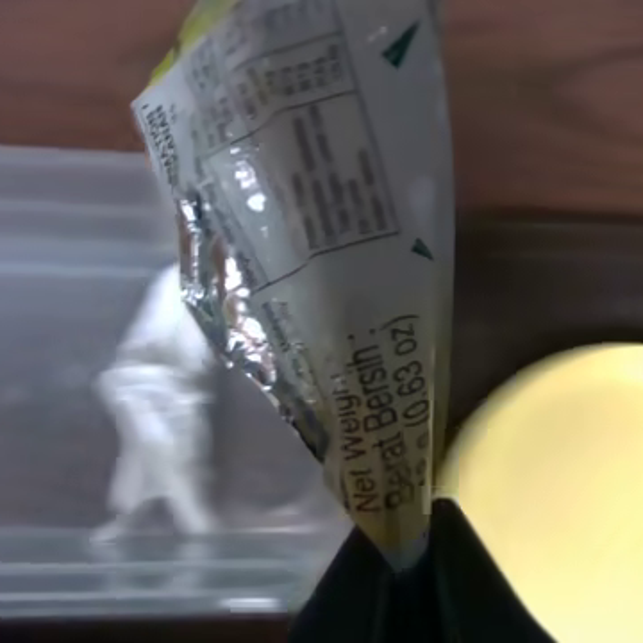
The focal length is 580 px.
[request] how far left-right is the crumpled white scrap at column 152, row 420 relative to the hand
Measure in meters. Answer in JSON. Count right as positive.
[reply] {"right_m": -0.109}
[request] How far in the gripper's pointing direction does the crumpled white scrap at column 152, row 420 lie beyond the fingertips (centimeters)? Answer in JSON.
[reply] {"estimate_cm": 13.4}
